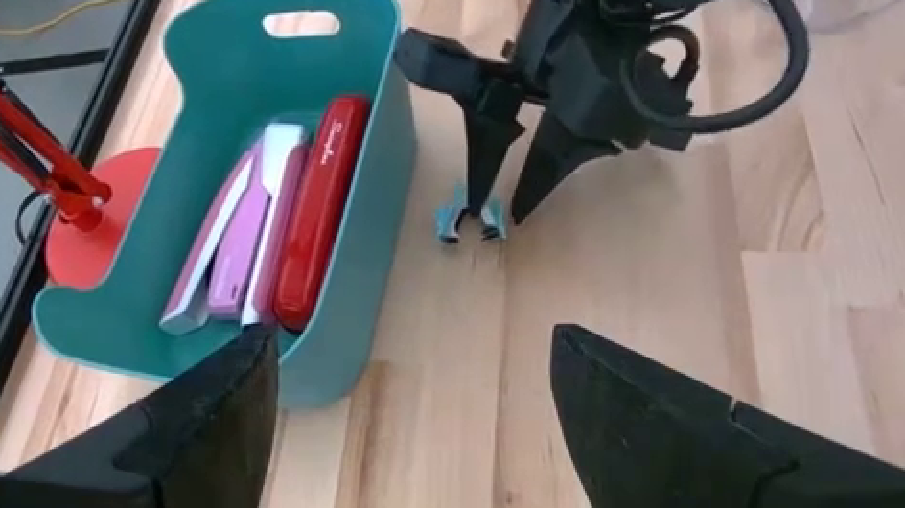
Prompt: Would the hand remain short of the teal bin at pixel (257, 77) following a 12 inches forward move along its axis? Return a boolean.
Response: True

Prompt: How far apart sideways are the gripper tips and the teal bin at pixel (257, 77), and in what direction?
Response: Left 9 centimetres.

